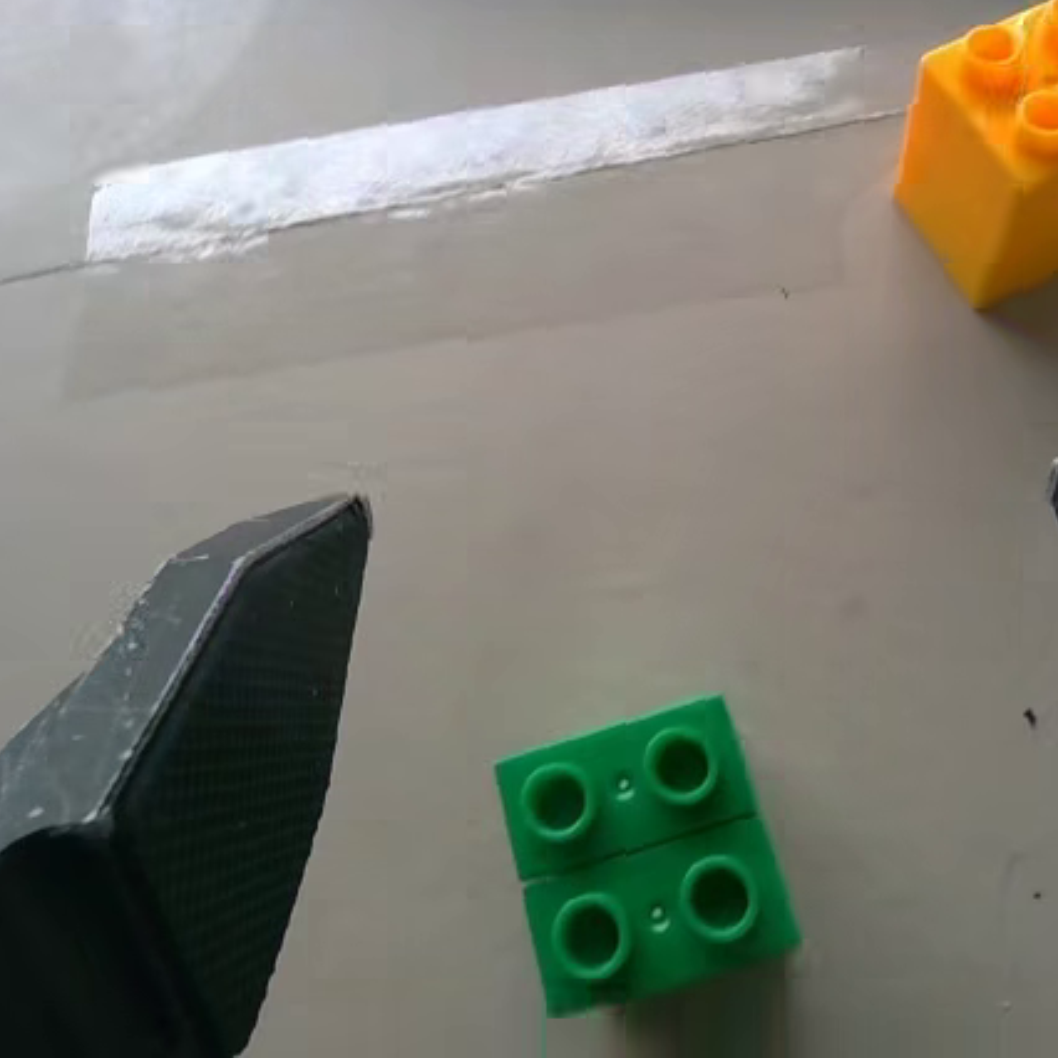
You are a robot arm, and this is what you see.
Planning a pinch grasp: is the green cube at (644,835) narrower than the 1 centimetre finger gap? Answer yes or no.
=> No
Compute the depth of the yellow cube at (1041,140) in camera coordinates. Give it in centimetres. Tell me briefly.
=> Its depth is about 15.1 centimetres.
